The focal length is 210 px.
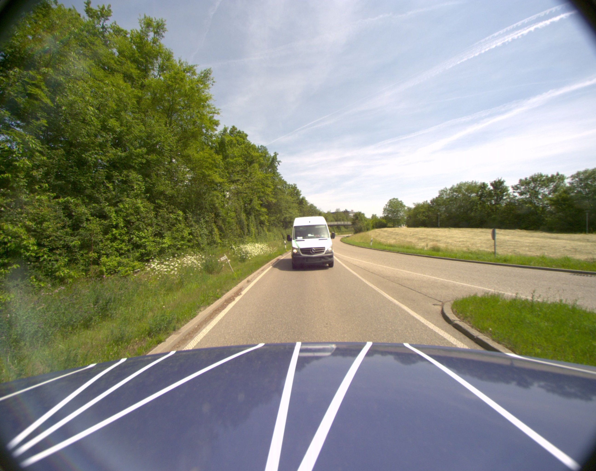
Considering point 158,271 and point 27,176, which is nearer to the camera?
point 27,176

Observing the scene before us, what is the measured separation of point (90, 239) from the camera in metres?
6.94

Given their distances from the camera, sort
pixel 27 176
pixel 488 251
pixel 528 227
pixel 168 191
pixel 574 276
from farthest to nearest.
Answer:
pixel 528 227 > pixel 488 251 > pixel 168 191 > pixel 574 276 > pixel 27 176

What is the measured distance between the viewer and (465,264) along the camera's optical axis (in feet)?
35.0

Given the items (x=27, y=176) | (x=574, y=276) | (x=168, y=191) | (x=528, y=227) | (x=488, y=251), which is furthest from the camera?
(x=528, y=227)

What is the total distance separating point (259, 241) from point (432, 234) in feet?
70.5

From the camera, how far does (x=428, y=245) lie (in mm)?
17912

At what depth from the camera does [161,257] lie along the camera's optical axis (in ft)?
32.7

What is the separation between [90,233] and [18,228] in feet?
5.42

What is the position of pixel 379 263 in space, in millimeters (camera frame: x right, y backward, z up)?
(4398, -11481, -1395)

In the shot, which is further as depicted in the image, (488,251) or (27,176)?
(488,251)

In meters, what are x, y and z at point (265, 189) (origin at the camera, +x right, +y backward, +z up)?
(-4.04, -24.86, 5.69)

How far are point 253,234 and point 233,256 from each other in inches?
304

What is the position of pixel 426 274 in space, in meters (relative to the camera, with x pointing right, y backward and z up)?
(4.99, -8.21, -1.44)

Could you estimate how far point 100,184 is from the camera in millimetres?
7385

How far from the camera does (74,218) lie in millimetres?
6822

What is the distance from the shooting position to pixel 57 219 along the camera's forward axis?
627 cm

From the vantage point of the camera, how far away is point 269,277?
343 inches

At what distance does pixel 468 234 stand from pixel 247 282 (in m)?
28.3

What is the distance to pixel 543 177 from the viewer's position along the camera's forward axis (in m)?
37.8

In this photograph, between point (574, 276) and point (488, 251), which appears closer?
point (574, 276)

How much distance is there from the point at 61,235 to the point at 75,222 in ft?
1.70

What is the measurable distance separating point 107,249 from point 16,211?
2.37 meters
